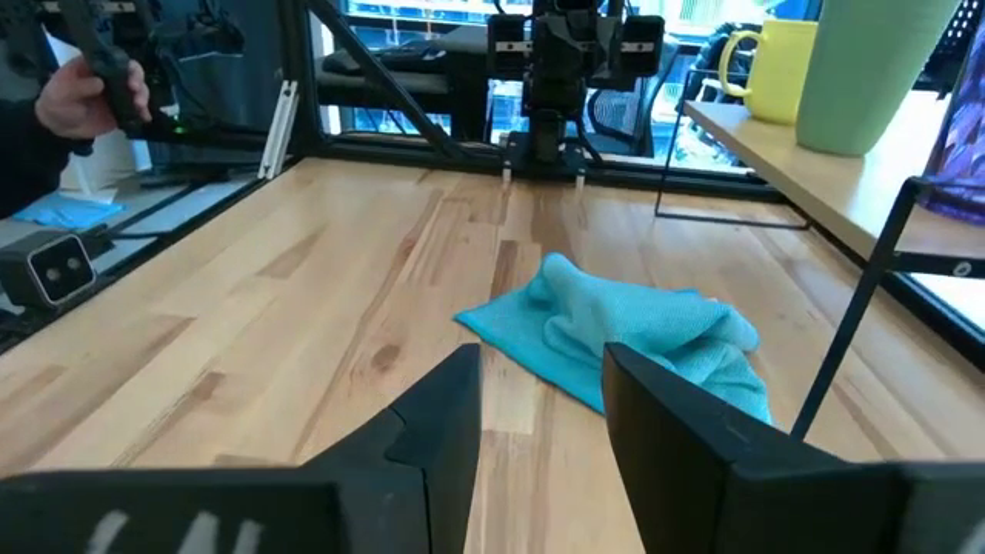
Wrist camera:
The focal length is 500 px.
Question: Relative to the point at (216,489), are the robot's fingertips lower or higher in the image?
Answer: higher

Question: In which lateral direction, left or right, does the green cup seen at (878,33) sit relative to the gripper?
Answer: right

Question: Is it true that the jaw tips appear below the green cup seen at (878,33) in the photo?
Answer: yep

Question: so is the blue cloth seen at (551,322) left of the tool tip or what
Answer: nope

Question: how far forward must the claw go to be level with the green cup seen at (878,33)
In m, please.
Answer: 0.291 m

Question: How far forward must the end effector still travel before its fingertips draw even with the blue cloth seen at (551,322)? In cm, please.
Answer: 24.8 cm

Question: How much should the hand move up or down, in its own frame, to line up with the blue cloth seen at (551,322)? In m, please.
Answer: down by 0.109 m

